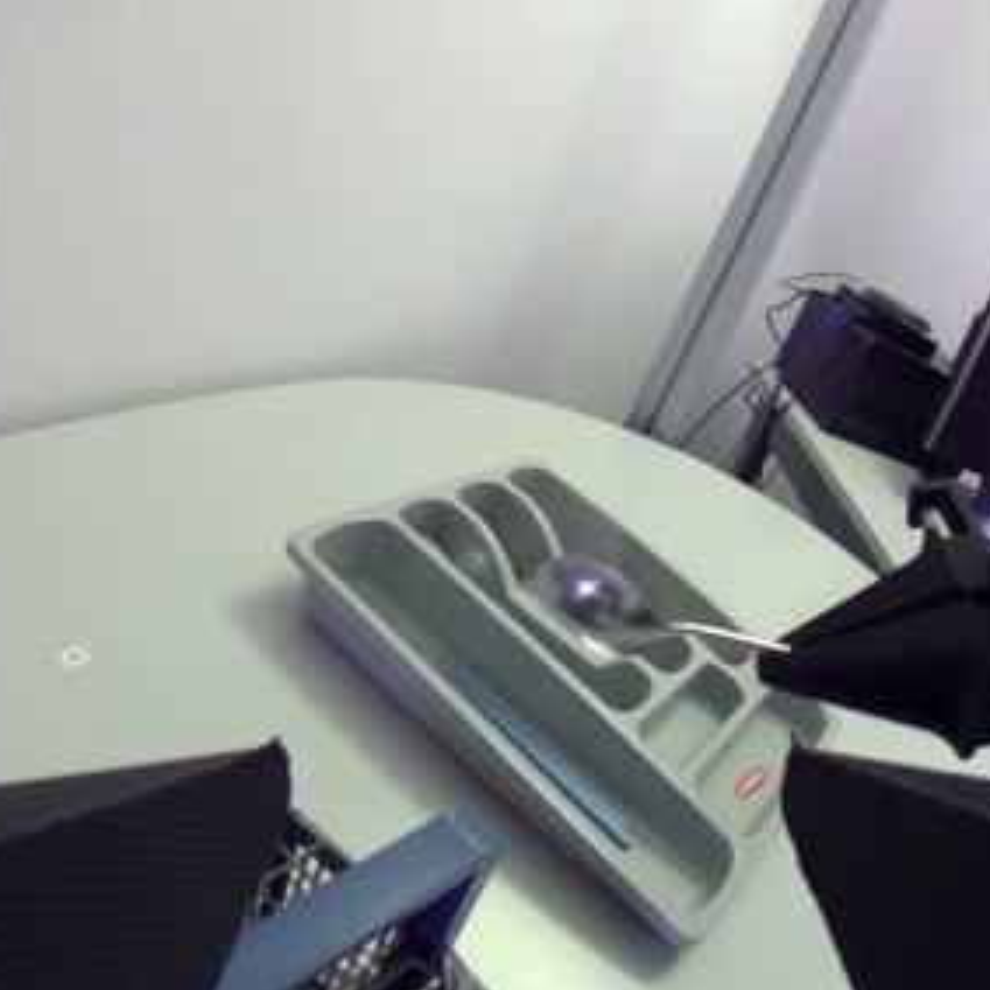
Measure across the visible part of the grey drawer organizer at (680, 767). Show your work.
Real size ≈ 36.5 cm
Edge pixels: (384, 505), (771, 843)
Size in the image = √((771 − 384)² + (843 − 505)²) = 514 px
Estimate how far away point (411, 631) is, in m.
0.561
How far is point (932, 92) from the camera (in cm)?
145.8
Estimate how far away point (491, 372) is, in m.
1.080
